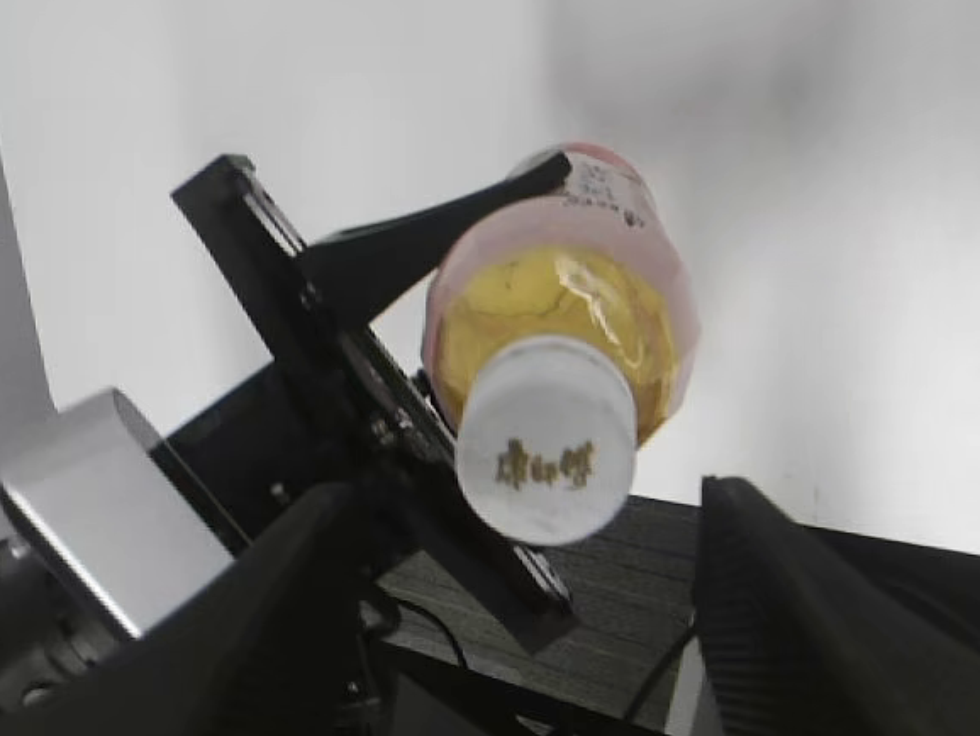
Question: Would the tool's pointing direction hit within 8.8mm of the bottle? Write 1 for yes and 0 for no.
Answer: 0

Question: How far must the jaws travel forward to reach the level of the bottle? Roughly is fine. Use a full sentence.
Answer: The approach depth from the fingertips to the bottle is about 40mm.

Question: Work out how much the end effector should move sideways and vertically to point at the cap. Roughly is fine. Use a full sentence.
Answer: Relative to where the gripper currently aims, the cap lies 3mm right and 10mm up.

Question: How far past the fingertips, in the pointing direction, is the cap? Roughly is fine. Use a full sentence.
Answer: Depth-wise, along the approach, the cap lies in front of the fingers by 12mm.

